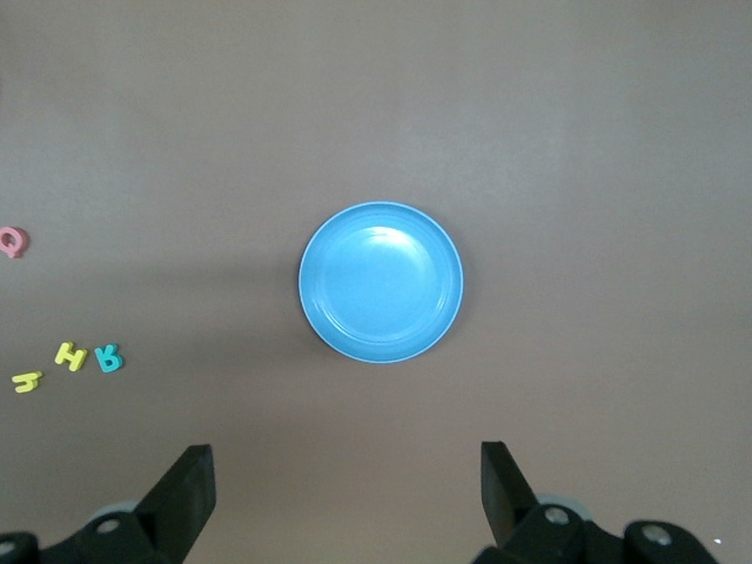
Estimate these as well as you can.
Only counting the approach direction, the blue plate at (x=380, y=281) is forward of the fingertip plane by 406mm.
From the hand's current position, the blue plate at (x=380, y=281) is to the right.
